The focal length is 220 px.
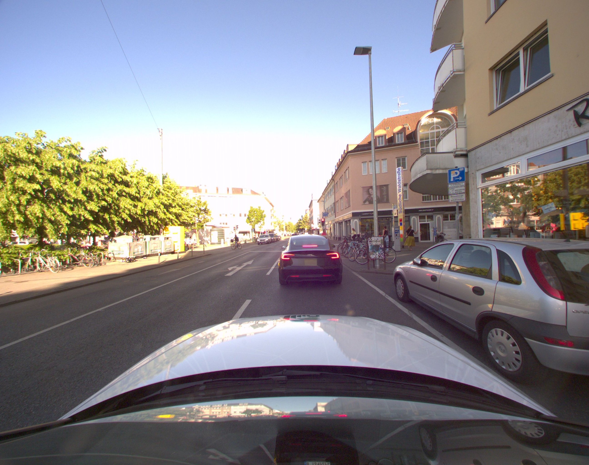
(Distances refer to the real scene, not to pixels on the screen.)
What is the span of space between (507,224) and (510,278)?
263 inches

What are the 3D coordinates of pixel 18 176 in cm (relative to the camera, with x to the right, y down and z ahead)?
(-1272, -245, 1000)

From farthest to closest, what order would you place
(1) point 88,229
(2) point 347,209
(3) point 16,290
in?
1. (2) point 347,209
2. (1) point 88,229
3. (3) point 16,290

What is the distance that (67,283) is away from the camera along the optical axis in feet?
26.5

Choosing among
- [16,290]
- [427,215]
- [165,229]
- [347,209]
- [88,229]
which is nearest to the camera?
[16,290]

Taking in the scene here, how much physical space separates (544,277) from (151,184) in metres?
22.7

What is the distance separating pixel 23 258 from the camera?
10.2 meters

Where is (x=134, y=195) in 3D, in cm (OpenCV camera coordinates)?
(-1140, -243, 1531)

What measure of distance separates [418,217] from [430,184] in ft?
49.9

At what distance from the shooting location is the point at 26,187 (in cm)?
956

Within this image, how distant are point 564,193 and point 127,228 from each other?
24243 mm

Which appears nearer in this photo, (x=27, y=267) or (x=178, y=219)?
(x=27, y=267)

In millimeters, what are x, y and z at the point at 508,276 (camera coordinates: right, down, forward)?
(2229, 479, 2335)

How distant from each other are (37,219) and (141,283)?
7.43 metres

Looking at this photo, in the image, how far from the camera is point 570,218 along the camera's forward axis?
5.61 meters

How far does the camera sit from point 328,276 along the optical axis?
5.76 m

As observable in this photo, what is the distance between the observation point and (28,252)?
10.4m

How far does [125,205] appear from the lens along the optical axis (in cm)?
1435

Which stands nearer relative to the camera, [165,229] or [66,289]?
[66,289]

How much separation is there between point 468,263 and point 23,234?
636 inches

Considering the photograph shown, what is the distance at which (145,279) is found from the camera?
8447mm

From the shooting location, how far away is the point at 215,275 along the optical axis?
843cm

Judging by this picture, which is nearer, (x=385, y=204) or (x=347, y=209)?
(x=385, y=204)
